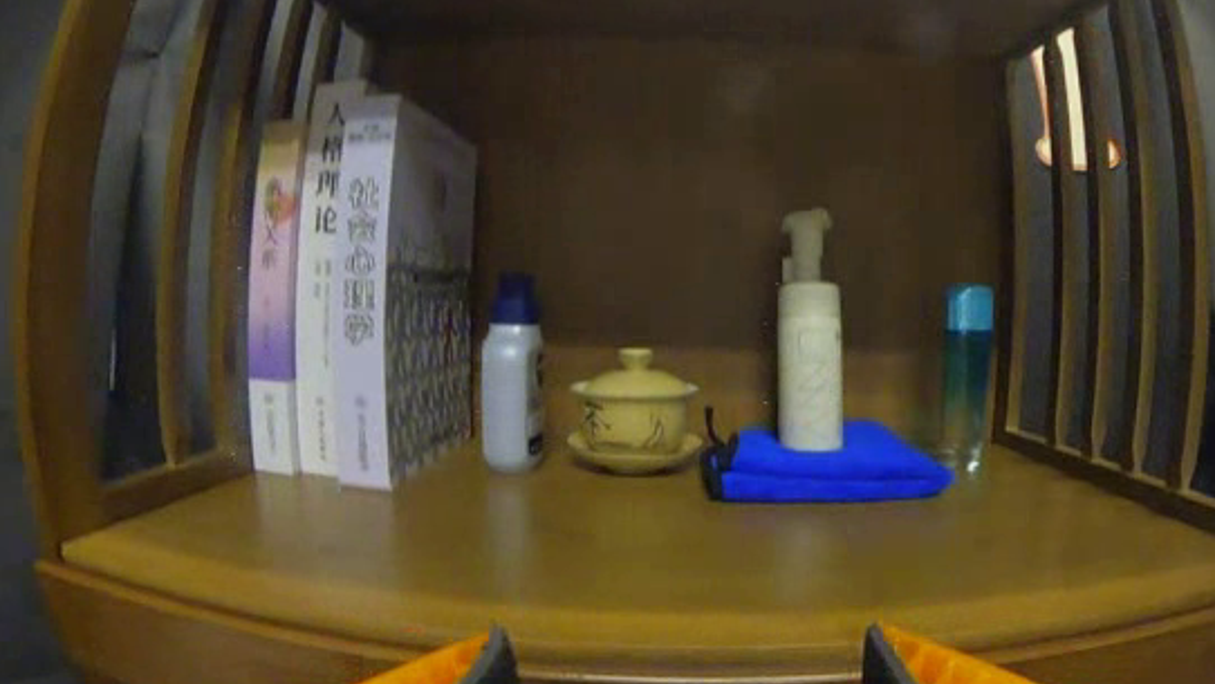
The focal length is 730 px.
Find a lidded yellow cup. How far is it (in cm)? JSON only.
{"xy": [637, 409], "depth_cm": 43.6}
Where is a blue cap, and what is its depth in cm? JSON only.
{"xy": [516, 301], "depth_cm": 43.6}
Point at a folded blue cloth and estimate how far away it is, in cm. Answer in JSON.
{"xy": [828, 465], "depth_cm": 40.8}
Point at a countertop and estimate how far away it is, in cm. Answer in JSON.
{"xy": [669, 568], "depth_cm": 29.7}
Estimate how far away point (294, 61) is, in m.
0.40
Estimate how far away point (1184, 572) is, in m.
0.25
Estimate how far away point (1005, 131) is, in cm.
54.6
